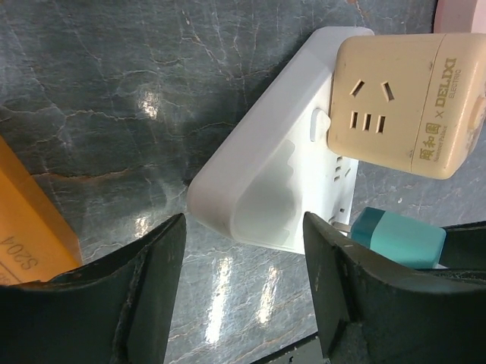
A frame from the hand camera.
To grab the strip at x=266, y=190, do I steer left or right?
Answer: That's right.
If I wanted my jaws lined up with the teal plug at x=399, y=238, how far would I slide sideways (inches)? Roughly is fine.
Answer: From here, 3 inches right.
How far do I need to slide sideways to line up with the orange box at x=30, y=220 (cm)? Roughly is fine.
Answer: About 7 centimetres left.
